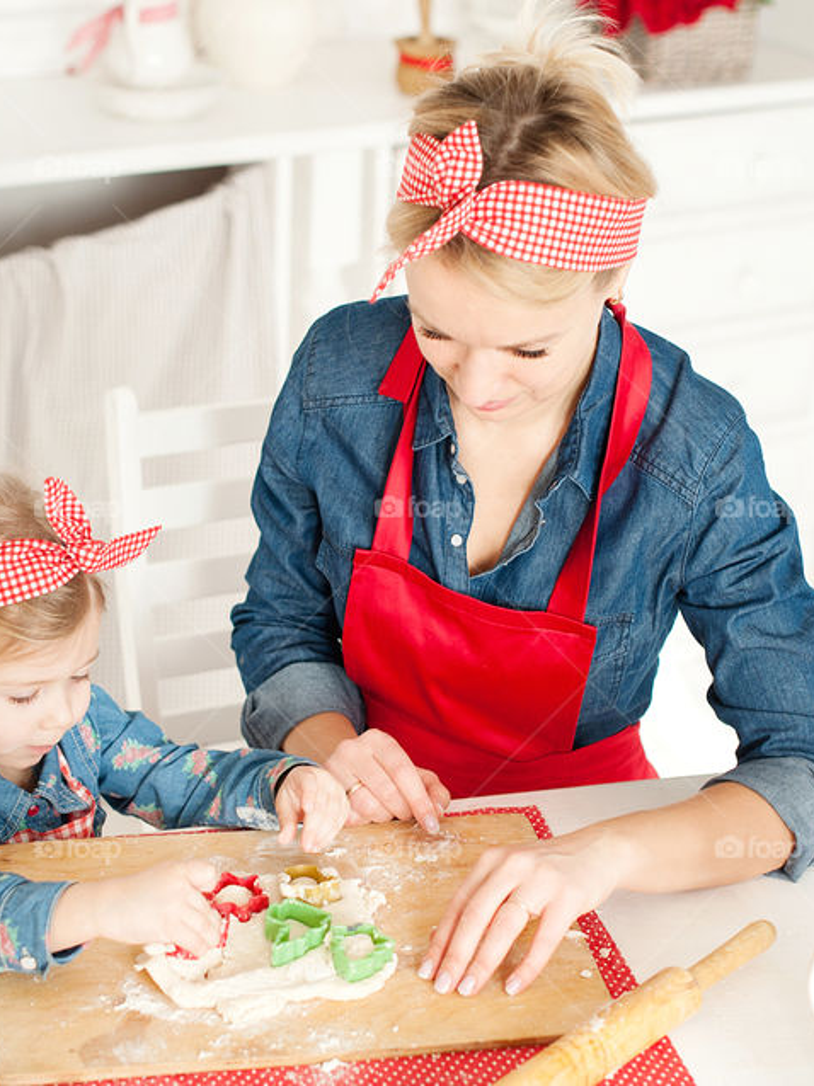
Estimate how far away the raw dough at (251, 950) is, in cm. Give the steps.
Edges: (135, 965), (381, 906)
Real size across the view ≈ 16.9 cm
Size in the image = √((381 - 135)² + (965 - 906)²) = 253 px
Focal length ≈ 1500 px
Distance = focal length × real size / size in the image = 1500 × 16.9 / 253 = 100.2 cm
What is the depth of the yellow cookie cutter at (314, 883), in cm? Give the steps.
Edges: (278, 877), (341, 892)
Real size across the view ≈ 4.7 cm
Size in the image = √((341 - 278)² + (892 - 877)²) = 65 px
Distance = focal length × real size / size in the image = 1500 × 4.7 / 65 = 108.5 cm
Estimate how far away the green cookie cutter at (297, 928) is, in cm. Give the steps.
Edges: (285, 898), (285, 965)
Real size across the view ≈ 4.6 cm
Size in the image = 965 - 898 = 67 px
Distance = focal length × real size / size in the image = 1500 × 4.6 / 67 = 103.0 cm
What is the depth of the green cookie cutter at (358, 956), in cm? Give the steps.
Edges: (330, 952), (395, 952)
Real size across the view ≈ 4.3 cm
Size in the image = 395 - 330 = 65 px
Distance = focal length × real size / size in the image = 1500 × 4.3 / 65 = 99.2 cm
